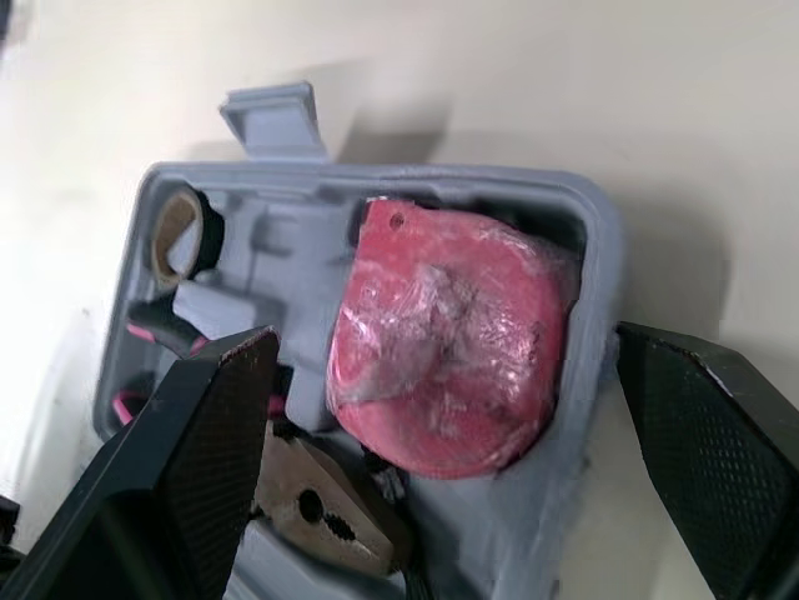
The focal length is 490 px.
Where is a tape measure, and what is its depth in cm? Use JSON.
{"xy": [450, 338], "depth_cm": 9.8}
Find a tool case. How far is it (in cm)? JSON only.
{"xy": [373, 190], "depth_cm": 12.5}
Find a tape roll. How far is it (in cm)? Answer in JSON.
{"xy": [175, 230], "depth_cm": 20.1}
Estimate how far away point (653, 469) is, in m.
0.086
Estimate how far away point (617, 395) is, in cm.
9.7
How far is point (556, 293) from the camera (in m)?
0.088
